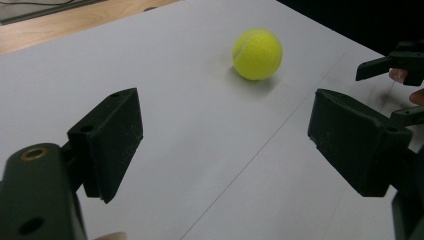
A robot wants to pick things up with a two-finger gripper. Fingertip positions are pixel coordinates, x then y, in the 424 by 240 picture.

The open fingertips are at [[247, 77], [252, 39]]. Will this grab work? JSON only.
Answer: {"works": true}

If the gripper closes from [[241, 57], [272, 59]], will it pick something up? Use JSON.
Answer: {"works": false, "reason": "too_narrow"}

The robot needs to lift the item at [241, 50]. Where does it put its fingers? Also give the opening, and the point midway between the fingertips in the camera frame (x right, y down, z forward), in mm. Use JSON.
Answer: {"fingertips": [[225, 53], [285, 59]], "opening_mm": 84, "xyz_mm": [59, -85, 289]}

